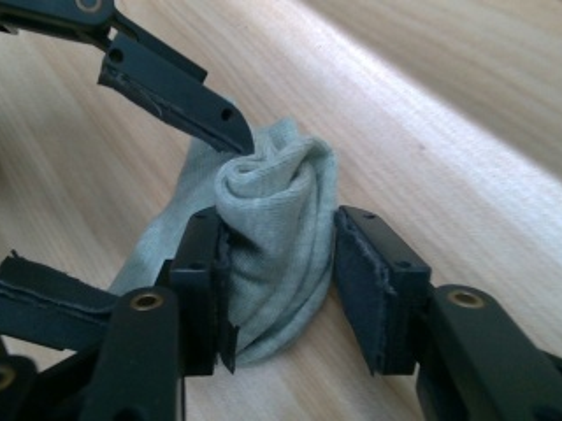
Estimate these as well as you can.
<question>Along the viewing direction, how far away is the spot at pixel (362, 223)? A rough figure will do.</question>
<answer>approx. 84 mm</answer>
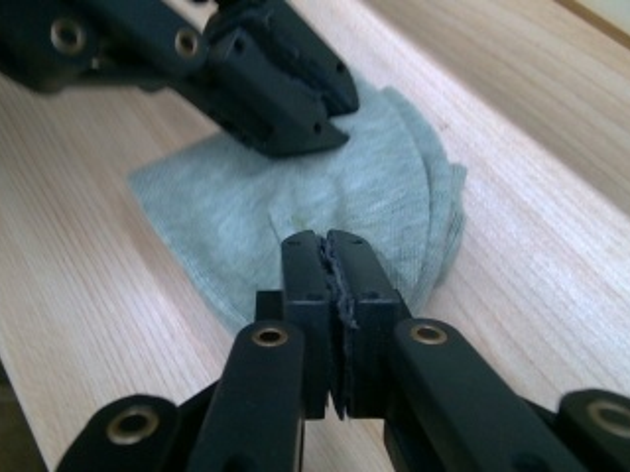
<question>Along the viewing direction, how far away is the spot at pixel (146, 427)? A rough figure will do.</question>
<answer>approx. 46 mm</answer>
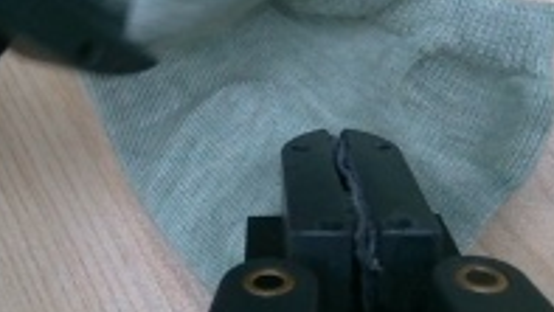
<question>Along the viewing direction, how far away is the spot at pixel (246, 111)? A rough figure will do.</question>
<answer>approx. 106 mm</answer>
